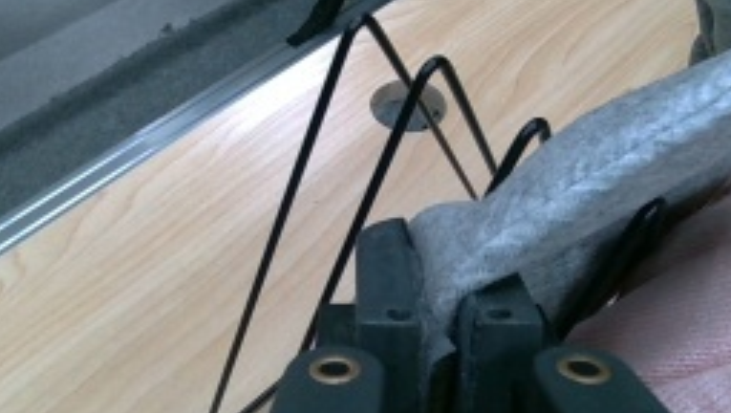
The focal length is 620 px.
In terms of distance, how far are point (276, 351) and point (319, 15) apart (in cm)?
119.4

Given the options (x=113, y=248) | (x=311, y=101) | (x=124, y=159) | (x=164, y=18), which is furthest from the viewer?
(x=164, y=18)

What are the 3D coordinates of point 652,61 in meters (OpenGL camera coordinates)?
(0.197, 0.099, -0.434)

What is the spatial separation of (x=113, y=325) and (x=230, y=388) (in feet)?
0.24

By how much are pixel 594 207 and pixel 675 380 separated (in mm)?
37

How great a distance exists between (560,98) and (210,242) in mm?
240

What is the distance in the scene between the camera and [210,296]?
318mm

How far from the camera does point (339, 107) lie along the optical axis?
40.5 cm

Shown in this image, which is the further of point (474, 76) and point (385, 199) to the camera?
point (474, 76)

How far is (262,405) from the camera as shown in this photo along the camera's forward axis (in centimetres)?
27.9

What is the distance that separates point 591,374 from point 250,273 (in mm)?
271

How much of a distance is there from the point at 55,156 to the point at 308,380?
125.4 cm

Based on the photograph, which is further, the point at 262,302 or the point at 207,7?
the point at 207,7

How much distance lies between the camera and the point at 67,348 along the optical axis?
0.983 ft

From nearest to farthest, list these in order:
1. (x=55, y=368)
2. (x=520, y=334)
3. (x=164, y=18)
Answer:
(x=520, y=334) → (x=55, y=368) → (x=164, y=18)

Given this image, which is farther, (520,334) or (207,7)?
(207,7)

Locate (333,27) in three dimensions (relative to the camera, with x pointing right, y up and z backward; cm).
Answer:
(-7.2, 40.5, -142.4)

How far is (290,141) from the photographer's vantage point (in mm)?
386

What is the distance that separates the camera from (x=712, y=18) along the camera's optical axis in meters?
0.15

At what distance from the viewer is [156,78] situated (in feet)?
4.29

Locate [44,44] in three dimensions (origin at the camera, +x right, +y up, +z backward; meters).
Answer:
(-0.716, 0.360, -1.383)

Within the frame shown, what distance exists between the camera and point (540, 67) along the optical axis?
430 mm

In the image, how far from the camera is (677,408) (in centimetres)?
10.2
